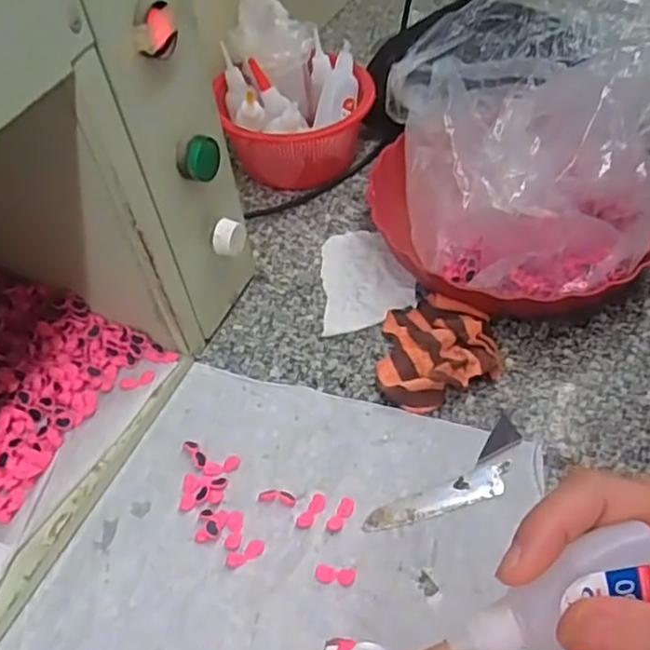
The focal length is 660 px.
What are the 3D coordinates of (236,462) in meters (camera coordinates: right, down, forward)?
(-0.060, 0.094, 0.449)

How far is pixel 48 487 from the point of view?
42.9 centimetres

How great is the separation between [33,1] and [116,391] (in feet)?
0.81

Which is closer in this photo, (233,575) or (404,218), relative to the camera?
(233,575)

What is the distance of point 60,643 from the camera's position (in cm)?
37.8

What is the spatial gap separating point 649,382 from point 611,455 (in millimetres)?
75

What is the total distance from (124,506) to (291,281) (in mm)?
230

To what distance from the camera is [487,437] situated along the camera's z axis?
0.45m

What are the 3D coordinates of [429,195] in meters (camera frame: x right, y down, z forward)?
(0.087, -0.105, 0.546)

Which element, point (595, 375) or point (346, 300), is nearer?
point (595, 375)

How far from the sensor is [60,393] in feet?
1.54

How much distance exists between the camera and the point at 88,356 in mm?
494

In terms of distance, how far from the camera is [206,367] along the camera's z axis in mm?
511

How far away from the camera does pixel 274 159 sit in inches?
24.85

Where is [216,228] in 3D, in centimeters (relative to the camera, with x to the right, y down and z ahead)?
(-7.5, -6.7, 48.3)

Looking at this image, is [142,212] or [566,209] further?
[566,209]

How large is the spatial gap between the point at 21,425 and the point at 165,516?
0.12 meters

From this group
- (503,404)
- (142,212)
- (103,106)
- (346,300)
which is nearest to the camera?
(103,106)

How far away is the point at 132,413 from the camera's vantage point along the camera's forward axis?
1.539 ft

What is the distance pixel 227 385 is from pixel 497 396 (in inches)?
7.88

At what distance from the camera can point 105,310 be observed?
1.663 ft

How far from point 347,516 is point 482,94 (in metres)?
0.41

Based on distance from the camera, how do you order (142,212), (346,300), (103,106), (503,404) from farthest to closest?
(346,300)
(503,404)
(142,212)
(103,106)
